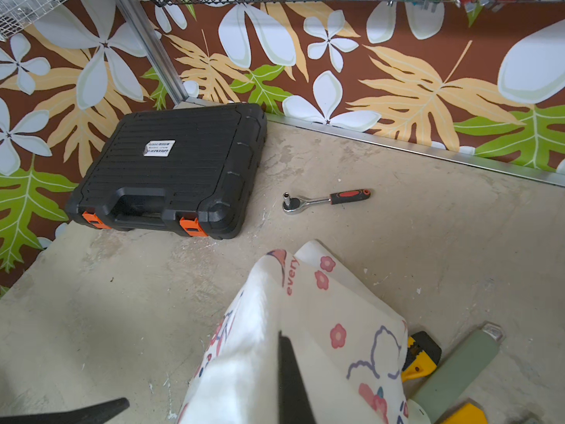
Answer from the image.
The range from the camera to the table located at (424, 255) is 39.2 cm.
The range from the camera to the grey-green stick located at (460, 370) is 31.5 cm.
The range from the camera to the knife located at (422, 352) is 32.9 cm.
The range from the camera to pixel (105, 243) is 52.7 cm.
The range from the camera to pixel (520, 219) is 39.1 cm.
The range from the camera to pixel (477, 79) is 38.9 cm.
